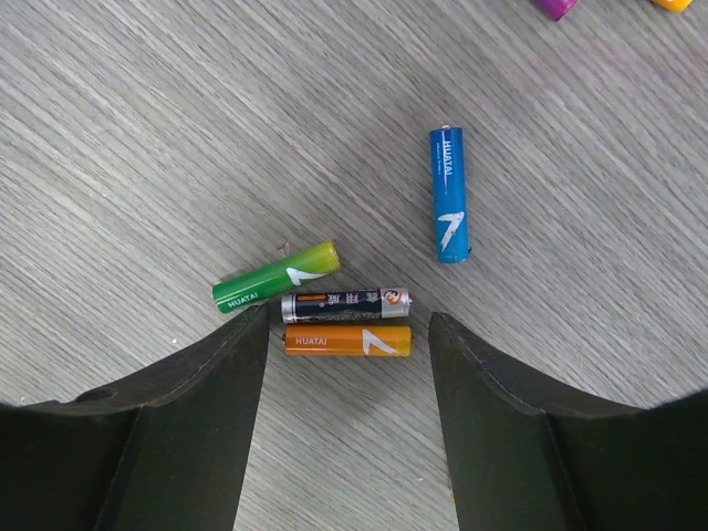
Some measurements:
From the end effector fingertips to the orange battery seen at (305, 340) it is 1.6 centimeters.
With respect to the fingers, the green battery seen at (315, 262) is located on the left.
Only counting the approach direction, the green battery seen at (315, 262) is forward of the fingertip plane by 0.8 centimeters.
